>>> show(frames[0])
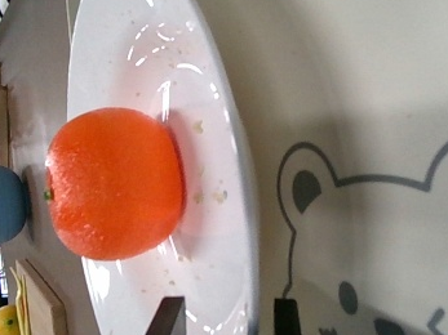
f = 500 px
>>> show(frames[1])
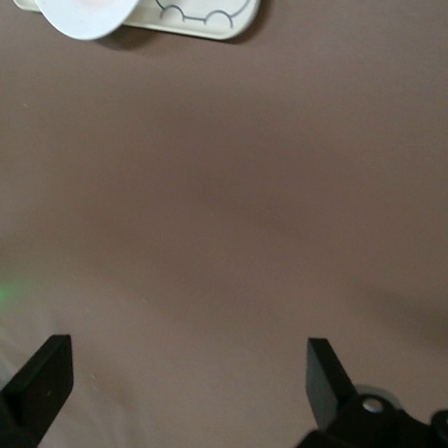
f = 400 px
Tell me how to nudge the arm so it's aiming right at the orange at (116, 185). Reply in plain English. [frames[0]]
To face the orange at (116, 185) head-on, the hand should translate 55 mm to the left and 35 mm up.
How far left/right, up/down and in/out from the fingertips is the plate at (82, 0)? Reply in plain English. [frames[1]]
Relative to the gripper's fingertips, the plate at (82, 0) is positioned 134 mm to the left, 246 mm up and 298 mm forward.
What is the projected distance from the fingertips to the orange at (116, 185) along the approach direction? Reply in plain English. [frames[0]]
The axial distance from the jaws to the orange at (116, 185) is 69 mm.
